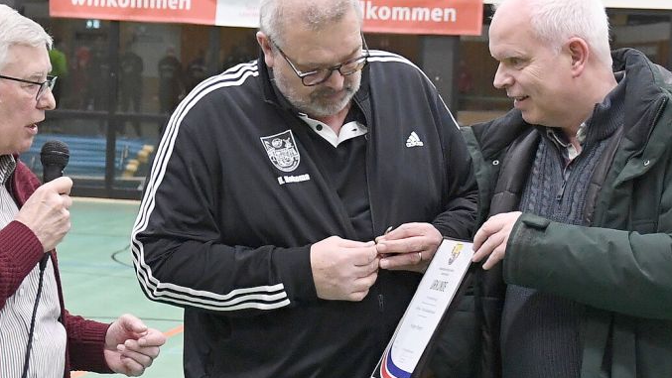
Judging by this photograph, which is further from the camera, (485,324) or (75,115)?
(75,115)

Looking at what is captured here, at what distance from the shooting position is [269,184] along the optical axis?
243cm

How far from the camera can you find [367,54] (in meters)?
2.57

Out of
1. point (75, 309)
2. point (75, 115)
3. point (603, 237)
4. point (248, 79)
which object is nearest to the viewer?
point (603, 237)

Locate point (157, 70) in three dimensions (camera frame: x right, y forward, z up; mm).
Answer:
(-2237, 14076, 1480)

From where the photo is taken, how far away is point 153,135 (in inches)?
556

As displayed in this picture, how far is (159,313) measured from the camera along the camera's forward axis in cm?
785

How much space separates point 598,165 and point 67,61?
1242cm

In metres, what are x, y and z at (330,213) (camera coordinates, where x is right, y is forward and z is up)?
(-0.01, 2.46, -0.05)

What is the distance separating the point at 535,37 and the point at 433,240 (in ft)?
1.56

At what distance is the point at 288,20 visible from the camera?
243 cm

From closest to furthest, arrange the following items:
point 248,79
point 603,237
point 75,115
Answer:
point 603,237 < point 248,79 < point 75,115

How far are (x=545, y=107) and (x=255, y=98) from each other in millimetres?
634

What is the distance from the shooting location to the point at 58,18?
13.9 meters

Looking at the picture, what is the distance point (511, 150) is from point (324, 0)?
0.56m

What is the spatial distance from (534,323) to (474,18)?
11100mm

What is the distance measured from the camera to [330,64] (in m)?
2.43

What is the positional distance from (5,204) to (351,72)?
0.80m

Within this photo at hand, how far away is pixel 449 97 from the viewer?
13639mm

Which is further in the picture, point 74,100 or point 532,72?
point 74,100

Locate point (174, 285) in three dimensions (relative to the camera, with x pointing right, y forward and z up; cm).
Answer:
(-34, 239, -21)

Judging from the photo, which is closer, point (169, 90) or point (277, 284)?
point (277, 284)

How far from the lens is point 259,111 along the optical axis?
8.22ft
